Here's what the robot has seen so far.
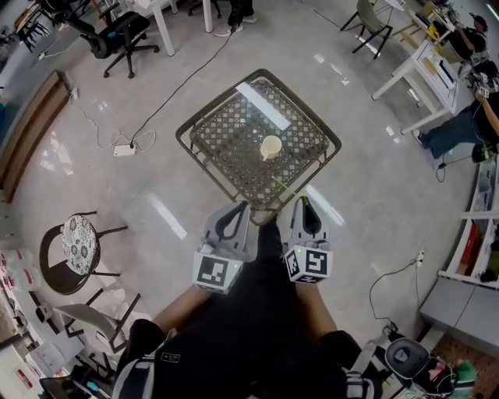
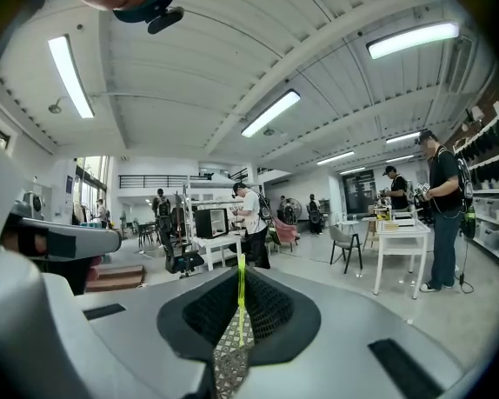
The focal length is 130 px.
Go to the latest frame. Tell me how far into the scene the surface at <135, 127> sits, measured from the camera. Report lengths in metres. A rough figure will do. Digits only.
1.8
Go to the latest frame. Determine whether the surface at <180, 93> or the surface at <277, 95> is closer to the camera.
surface at <180, 93>
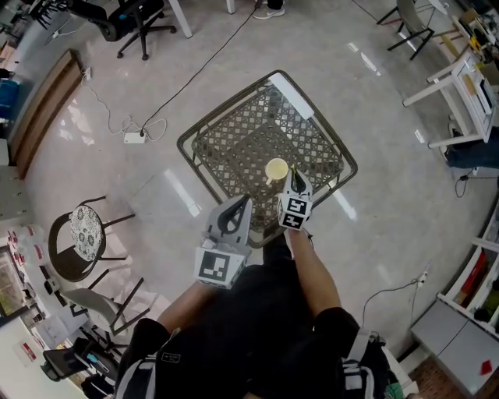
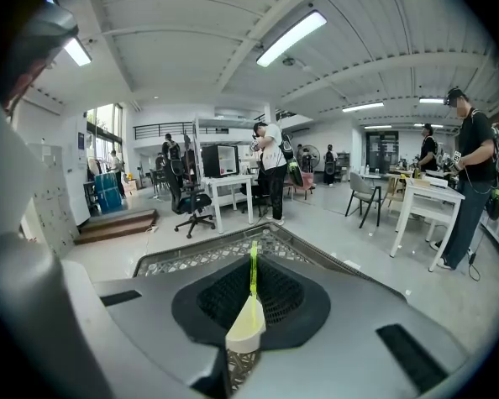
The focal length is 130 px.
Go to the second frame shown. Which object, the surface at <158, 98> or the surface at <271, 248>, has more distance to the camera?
surface at <271, 248>
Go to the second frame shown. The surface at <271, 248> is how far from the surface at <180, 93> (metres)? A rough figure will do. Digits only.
3.7
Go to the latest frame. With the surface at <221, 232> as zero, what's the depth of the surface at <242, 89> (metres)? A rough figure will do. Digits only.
0.8
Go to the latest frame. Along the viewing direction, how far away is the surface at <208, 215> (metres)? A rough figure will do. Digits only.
2.1
